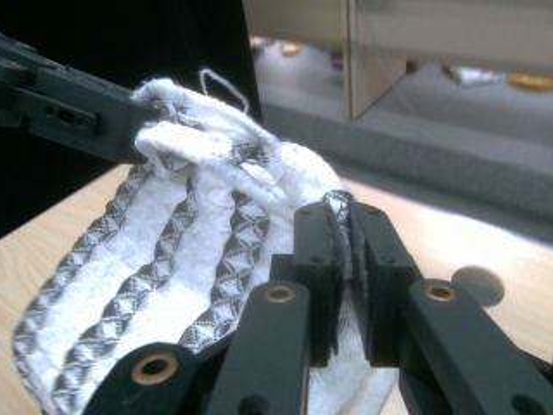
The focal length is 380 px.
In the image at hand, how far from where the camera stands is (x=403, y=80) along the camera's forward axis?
6.733 feet

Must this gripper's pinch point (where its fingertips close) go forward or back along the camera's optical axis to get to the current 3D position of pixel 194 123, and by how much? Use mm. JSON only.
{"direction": "forward", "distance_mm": 29}

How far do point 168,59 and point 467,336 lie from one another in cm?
142.6

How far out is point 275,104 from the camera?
203.0 cm

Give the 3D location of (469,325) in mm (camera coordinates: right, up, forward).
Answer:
(32, -20, 60)

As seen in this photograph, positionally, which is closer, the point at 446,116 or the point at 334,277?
the point at 334,277

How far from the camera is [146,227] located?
17.1 cm

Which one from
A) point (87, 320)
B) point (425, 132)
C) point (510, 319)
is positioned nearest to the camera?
point (87, 320)

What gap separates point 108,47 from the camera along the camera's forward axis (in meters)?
1.143

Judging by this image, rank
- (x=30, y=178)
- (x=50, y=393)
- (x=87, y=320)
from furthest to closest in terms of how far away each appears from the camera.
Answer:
(x=30, y=178), (x=87, y=320), (x=50, y=393)

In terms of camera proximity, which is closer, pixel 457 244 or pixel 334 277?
pixel 334 277

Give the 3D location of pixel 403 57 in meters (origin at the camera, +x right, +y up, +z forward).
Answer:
(0.531, 0.624, 1.529)

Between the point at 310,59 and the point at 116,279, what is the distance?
248.0cm

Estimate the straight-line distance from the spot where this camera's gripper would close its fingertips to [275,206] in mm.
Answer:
21

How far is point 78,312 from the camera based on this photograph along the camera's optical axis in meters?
0.157

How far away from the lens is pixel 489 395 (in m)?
0.046

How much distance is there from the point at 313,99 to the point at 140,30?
40.28 inches

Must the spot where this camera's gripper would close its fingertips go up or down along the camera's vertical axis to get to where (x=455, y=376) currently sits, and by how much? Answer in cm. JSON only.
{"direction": "down", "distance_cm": 1.7}

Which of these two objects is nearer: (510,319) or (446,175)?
(510,319)

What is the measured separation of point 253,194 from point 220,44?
4.625 ft

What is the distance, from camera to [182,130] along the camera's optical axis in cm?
13.9

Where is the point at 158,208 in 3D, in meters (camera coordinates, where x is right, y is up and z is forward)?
(-0.052, 0.000, 0.170)

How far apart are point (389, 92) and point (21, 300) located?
1.912m

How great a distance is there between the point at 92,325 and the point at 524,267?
39.4cm

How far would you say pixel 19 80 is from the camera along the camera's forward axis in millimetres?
133

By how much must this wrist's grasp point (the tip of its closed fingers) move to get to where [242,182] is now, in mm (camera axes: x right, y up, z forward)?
(-28, 15, 15)

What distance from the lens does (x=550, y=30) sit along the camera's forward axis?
1161mm
